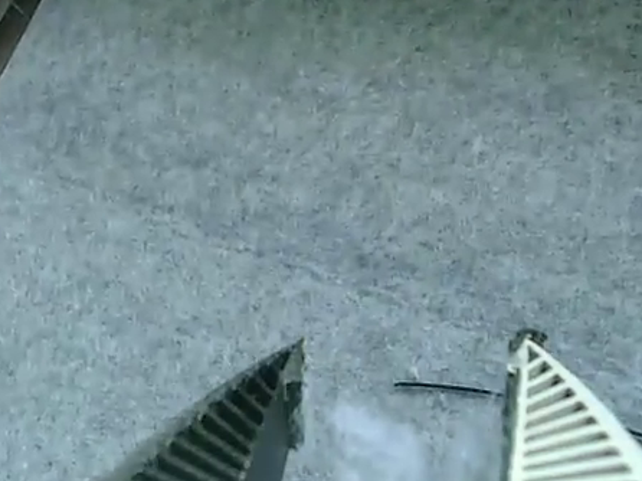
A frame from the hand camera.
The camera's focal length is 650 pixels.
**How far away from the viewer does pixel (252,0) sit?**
Roughly 14.2 inches.

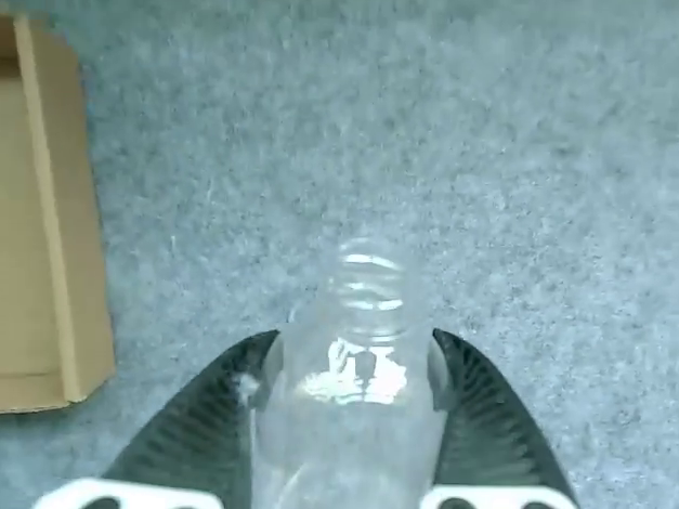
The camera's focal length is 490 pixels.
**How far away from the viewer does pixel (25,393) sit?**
Roughly 8.5 inches.

